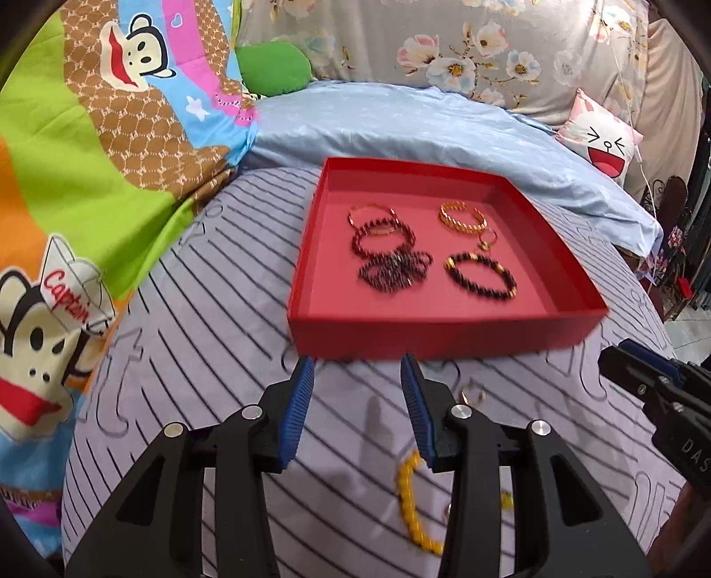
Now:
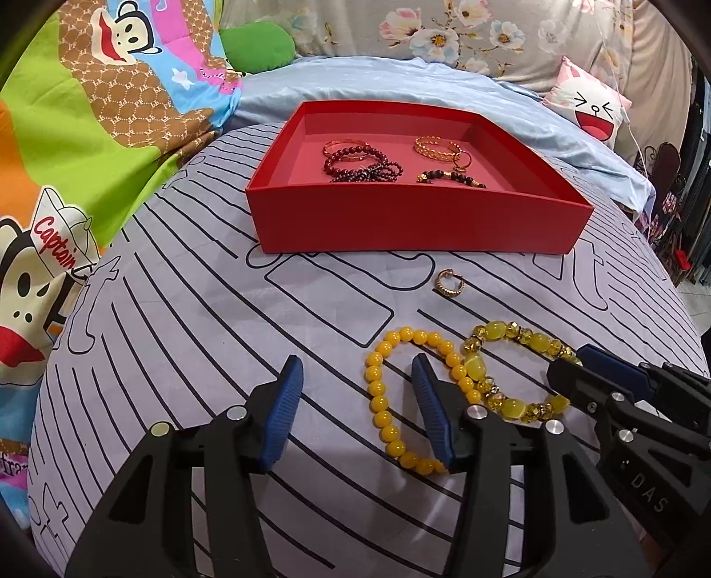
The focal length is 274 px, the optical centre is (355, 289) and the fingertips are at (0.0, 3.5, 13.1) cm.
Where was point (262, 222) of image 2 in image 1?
[302, 340]
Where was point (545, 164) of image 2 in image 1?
[564, 246]
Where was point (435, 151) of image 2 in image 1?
[460, 224]
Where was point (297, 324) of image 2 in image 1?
[330, 430]
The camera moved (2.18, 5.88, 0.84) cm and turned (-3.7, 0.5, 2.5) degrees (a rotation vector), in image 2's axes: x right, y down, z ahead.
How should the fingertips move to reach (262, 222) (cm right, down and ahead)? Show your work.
Same point in image 1: (302, 340)
Lens distortion: small
With the camera's turn undone = (302, 340) rotated by (3.7, -0.5, -2.5) degrees = (302, 324)
Disparity in y = 324 - 222 = 102 px
Pixels from centre = 324 - 289 = 35 px
Depth = (focal length × move down - pixels from centre × move ahead) / disparity = (274 × 5.88 - 35 × 0.84) / 102 = (1611.12 - 29.4) / 102 = 1581.72 / 102 = 15.5 cm
Right of the camera ≈ -5.6 cm
Down from the camera ≈ -4.0 cm
From the fingertips = (right, down, depth) - fingertips = (-5.6, -4.0, 15.5) - (0.0, 3.5, 13.1) = (-5.6, -7.5, 2.4) cm
Between the fingers? no
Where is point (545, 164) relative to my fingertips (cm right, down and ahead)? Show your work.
Same point in image 1: (564, 246)
Lens distortion: too large to triangulate
Depth ≈ 18.8 cm
Right of the camera ≈ 17.4 cm
Down from the camera ≈ -11.5 cm
From the fingertips = (right, down, depth) - fingertips = (17.4, -11.5, 18.8) - (0.0, 3.5, 13.1) = (17.4, -15.0, 5.7) cm
Between the fingers? no
